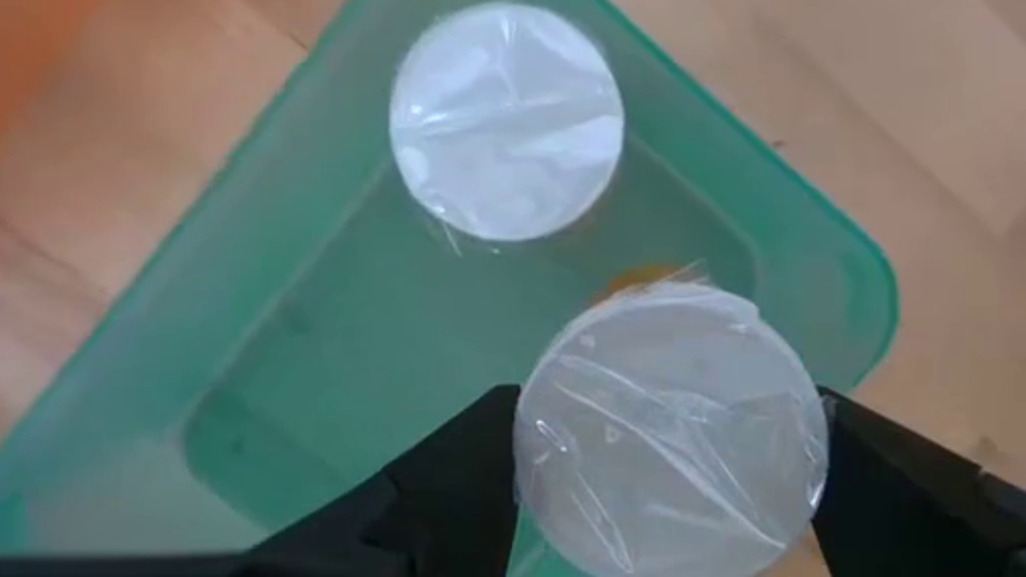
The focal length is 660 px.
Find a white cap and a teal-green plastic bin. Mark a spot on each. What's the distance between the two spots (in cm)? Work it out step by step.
White cap: at (508, 102), depth ~ 12.4 cm
Teal-green plastic bin: at (310, 328), depth ~ 19.7 cm
Difference across the image ~ 8.5 cm
Depth difference = 19.7 - 12.4 = 7.3 cm
Straight-line distance = sqrt(difference across the image**2 + depth difference**2) = sqrt(8.5**2 + 7.3**2) = 11.2 cm
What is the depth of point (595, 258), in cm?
19.7
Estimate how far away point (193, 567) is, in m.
0.034
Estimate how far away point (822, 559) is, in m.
0.212
